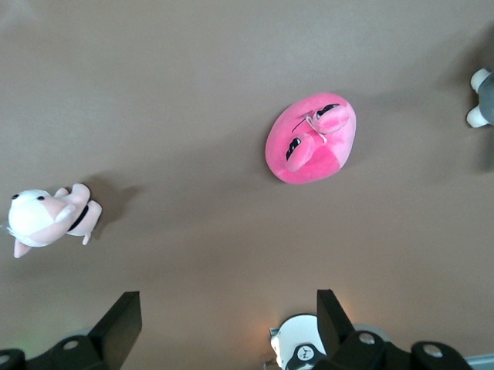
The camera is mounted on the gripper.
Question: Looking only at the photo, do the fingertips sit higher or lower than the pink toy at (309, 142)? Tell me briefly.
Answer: In the photo, the fingertips appear lower than the pink toy at (309, 142).

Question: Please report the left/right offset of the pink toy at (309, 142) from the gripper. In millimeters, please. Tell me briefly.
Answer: About 109 millimetres right.

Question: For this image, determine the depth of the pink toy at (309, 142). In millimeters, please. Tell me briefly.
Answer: Somewhere near 466 millimetres.

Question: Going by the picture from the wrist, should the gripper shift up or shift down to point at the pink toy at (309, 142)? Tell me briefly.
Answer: That's a move up.

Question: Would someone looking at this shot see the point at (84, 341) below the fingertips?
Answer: Yes.

